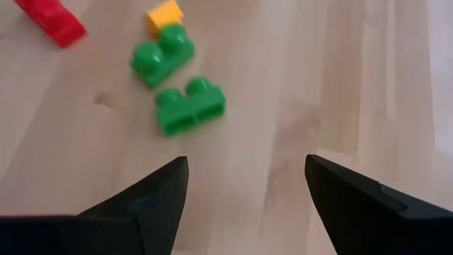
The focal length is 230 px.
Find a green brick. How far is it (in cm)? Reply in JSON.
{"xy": [182, 112], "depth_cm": 20.1}
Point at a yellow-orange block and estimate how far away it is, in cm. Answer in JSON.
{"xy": [165, 14], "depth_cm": 23.0}
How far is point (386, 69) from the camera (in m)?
0.284
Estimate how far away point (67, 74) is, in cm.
23.5
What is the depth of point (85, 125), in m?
0.223
